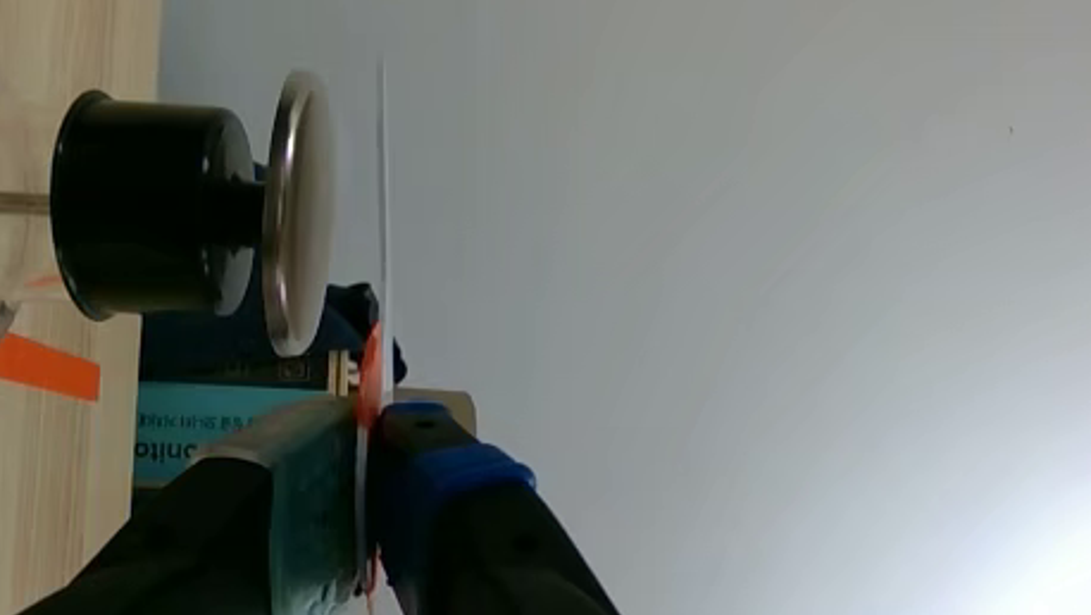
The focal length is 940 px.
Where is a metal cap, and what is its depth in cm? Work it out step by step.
Position in the image: (296, 201)
Edges: (290, 356), (306, 73)
Size in the image = √((306 − 290)² + (356 − 73)²) = 283 px
True size ≈ 4.6 cm
Depth = focal length × true size ÷ size in the image = 940 × 4.6 ÷ 283 = 15.3 cm
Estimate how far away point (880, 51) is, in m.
0.931
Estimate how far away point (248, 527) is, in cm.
9.4
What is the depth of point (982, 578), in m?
1.368
